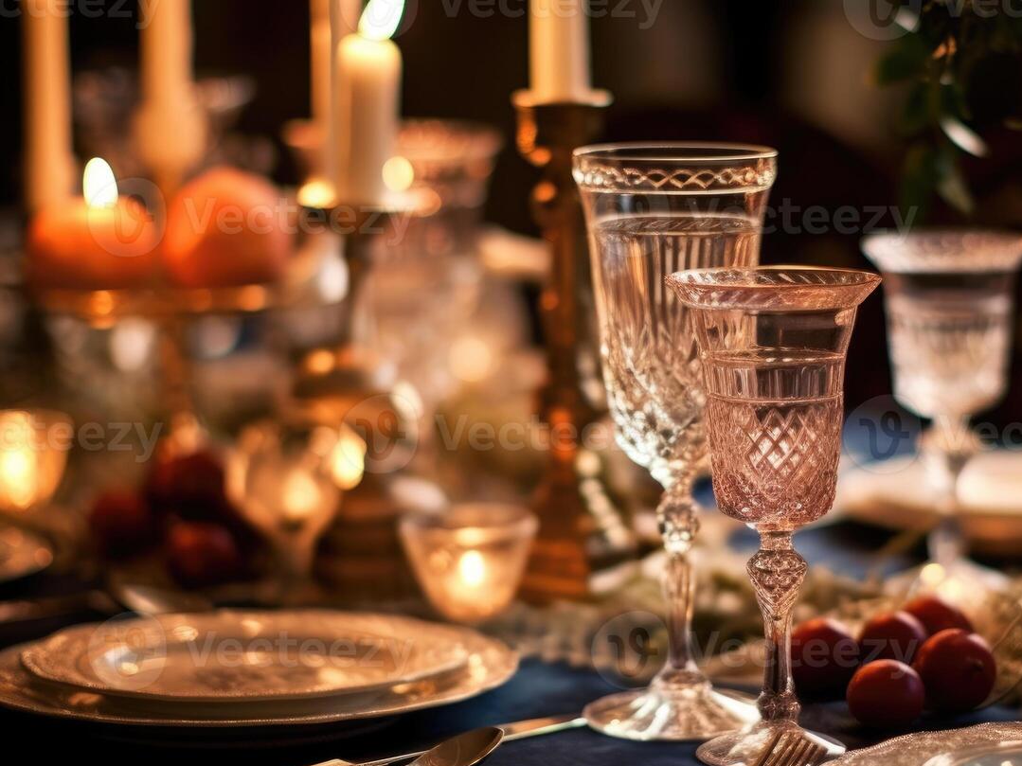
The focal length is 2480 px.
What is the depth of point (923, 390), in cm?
138.4
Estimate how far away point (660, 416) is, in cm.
111.5
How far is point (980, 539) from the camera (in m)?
1.405
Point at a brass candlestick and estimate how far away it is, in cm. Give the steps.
Position in the image: (567, 353)
Edges: (559, 103), (575, 596)
Apparent span = √((575 - 559)² + (596 - 103)²) = 493 px
Physical span ≈ 26.6 cm
Depth = focal length × physical span / apparent span = 2480 × 26.6 / 493 = 133.8 cm
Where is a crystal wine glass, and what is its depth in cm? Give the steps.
Position in the image: (666, 372)
Edges: (666, 147), (670, 739)
Apparent span = √((670 - 666)² + (739 - 147)²) = 592 px
Physical span ≈ 26.5 cm
Depth = focal length × physical span / apparent span = 2480 × 26.5 / 592 = 111.0 cm
